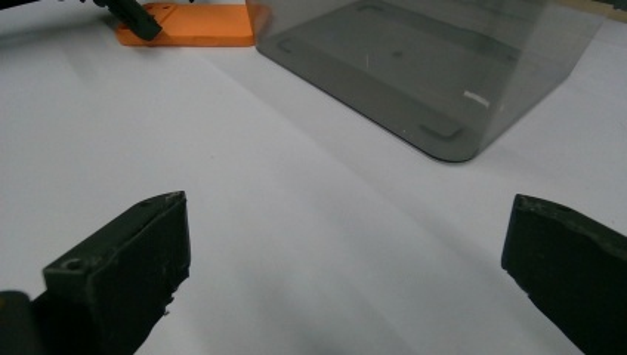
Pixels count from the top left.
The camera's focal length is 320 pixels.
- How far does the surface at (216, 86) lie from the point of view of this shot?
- Close to 26.7 cm.
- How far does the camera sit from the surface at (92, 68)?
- 30.4 cm or so.
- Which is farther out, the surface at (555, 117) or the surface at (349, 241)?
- The farther one is the surface at (555, 117).
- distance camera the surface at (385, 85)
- Somewhere near 25.1 cm.
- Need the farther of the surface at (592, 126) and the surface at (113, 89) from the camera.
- The surface at (113, 89) is farther.
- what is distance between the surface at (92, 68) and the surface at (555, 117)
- approx 39.1 cm
